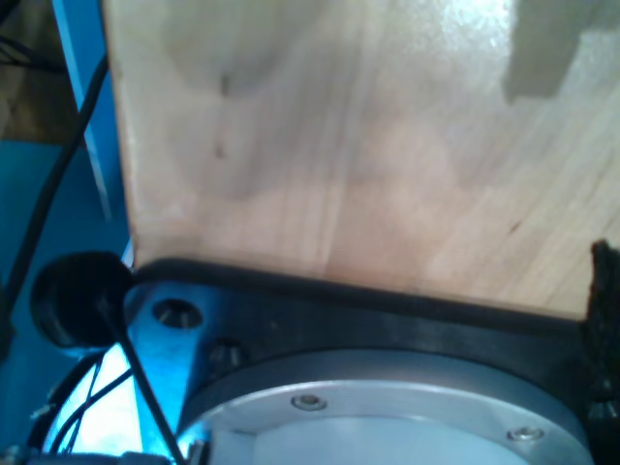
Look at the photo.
Need the farther of the spot at <242, 77> and the spot at <51, 34> from the camera.
Answer: The spot at <51, 34>
Need the farther of the spot at <171, 48> and the spot at <262, 325> from the camera.
Answer: The spot at <262, 325>
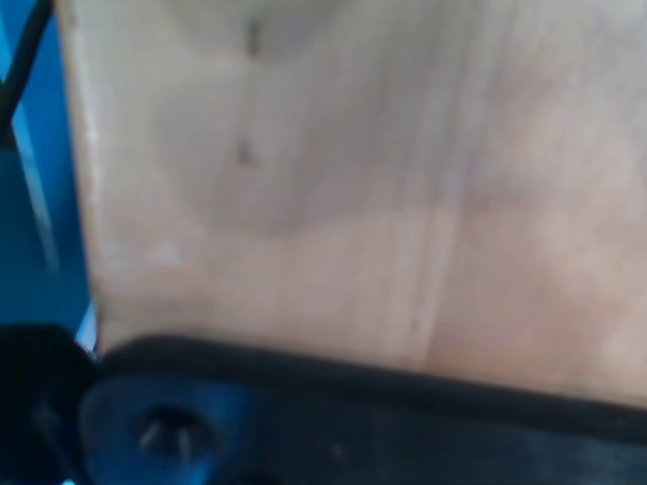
Need the farther of the spot at <118, 289> and the spot at <607, 27> from the camera.
Answer: The spot at <118, 289>
